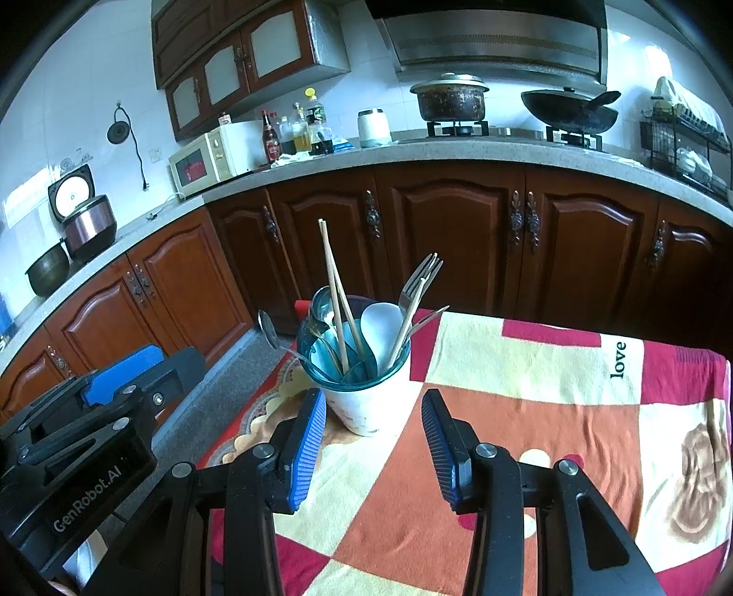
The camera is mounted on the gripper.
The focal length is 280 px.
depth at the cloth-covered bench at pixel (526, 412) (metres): 0.319
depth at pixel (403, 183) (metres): 0.680
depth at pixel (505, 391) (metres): 0.348
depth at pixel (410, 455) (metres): 0.312
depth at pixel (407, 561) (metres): 0.209
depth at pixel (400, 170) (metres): 0.660
